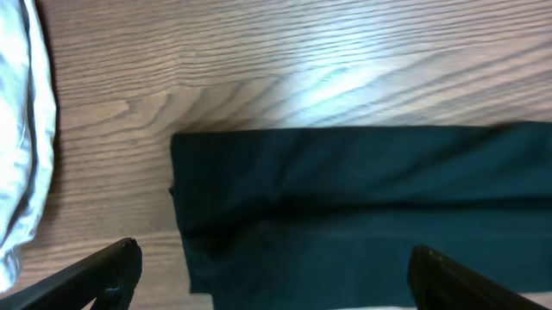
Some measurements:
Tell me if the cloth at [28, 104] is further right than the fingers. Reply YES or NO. NO
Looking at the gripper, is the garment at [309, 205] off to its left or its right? right
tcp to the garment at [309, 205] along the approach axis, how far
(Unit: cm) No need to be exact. approximately 12 cm
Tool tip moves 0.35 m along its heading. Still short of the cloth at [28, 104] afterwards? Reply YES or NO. NO
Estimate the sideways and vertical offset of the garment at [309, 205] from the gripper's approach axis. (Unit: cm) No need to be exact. 3 cm to the right / 7 cm down
